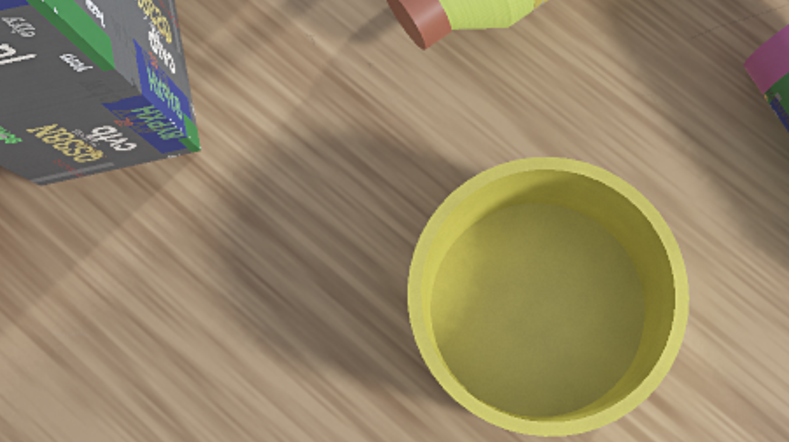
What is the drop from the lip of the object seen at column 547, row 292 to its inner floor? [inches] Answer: 2.0 inches
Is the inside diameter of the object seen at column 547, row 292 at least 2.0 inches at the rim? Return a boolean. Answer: true
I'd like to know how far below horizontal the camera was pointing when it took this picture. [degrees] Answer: 78 deg
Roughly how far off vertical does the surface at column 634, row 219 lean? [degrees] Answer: 1 deg
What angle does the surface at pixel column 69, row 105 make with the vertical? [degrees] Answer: 0 deg
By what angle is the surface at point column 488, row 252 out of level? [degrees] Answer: 0 deg
